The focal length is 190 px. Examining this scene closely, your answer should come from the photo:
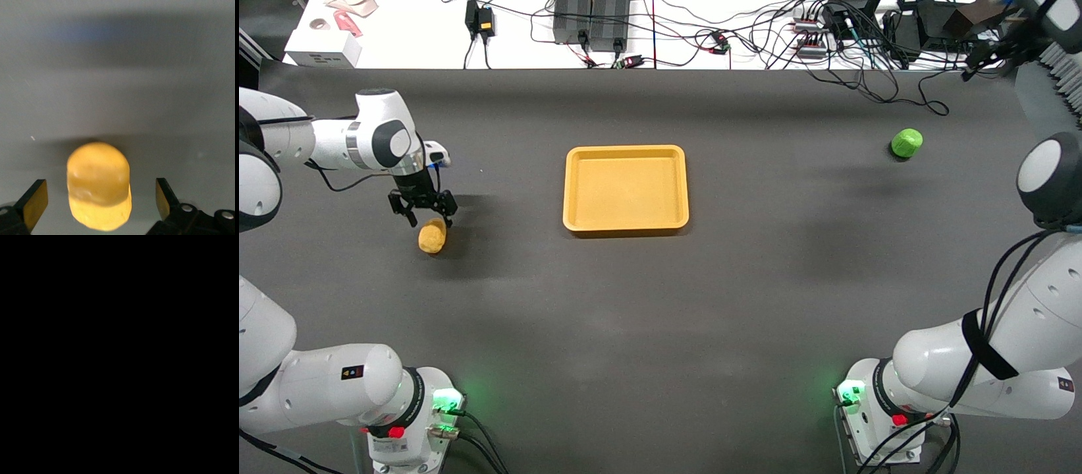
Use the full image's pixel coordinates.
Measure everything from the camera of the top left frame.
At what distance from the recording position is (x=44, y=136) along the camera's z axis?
6.80 inches

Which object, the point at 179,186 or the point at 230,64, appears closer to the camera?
the point at 230,64

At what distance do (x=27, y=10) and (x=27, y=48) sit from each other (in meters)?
0.024

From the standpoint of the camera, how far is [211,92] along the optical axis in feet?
0.488

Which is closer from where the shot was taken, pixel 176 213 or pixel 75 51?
pixel 176 213

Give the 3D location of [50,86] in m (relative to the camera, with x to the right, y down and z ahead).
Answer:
(-0.051, -0.024, 0.145)

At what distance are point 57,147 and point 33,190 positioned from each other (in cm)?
5.5

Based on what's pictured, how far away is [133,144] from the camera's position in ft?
0.587

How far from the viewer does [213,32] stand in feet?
0.412

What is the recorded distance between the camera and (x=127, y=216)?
17.1 cm

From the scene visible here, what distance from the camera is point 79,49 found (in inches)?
5.12

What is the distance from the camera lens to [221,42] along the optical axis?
129 mm

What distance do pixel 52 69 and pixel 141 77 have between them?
66 millimetres

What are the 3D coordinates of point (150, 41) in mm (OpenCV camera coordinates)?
(22, -51, 128)

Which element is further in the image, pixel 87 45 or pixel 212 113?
pixel 212 113

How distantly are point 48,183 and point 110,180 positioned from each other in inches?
3.76

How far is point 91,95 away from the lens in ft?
0.491

